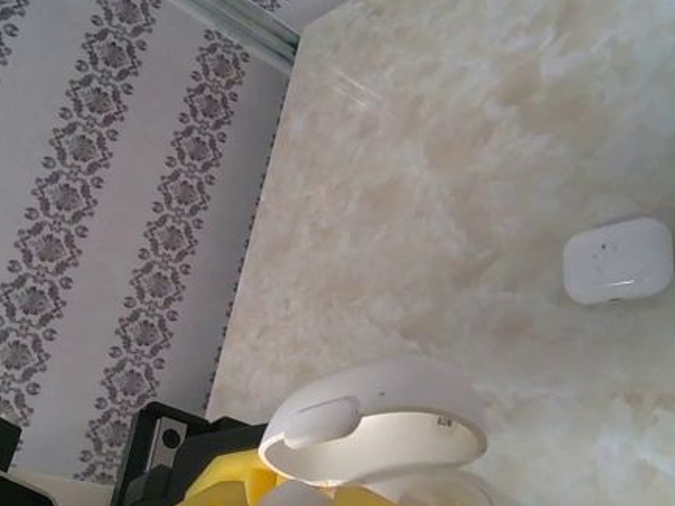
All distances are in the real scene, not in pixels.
distance the spot at pixel (20, 178) to the spot at pixel (240, 35): 13.6 inches
distance the spot at pixel (114, 442) to the spot at pixel (627, 385): 21.6 inches
distance the spot at pixel (302, 324) to the spot at pixel (304, 304): 0.9 inches
the spot at pixel (20, 178) camera depth: 24.9 inches
